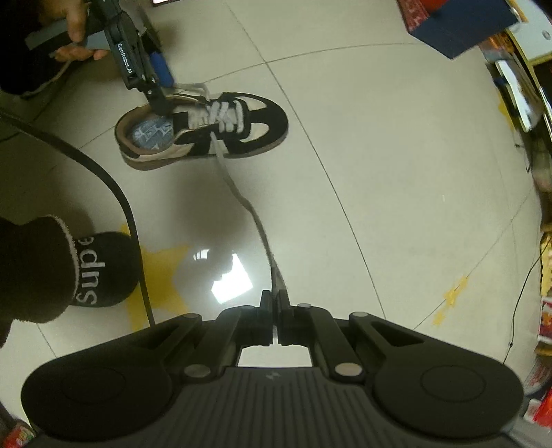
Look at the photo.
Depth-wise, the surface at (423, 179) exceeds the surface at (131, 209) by 0.112 m.
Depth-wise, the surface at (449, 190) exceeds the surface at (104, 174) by 0.144 m.
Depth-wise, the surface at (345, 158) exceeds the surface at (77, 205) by 0.093 m.
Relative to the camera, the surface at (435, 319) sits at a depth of 0.473 m.
